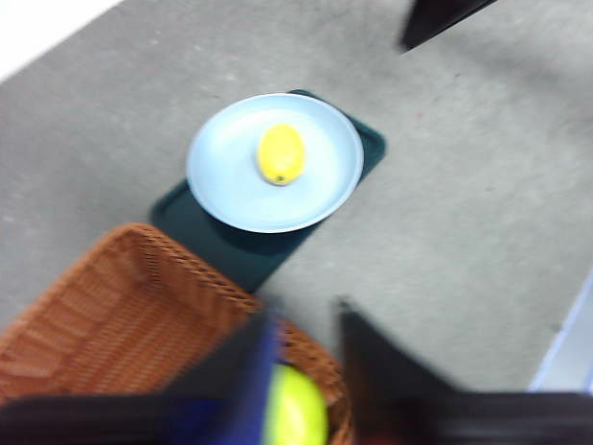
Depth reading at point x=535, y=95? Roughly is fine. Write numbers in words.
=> Twenty-two inches
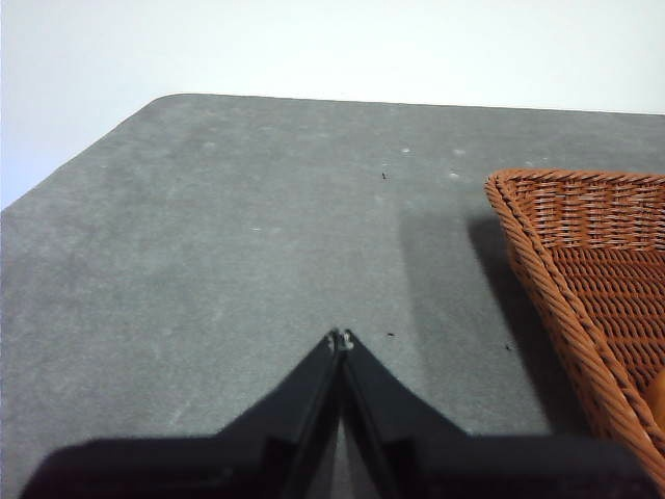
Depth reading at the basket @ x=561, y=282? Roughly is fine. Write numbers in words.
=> Ten inches
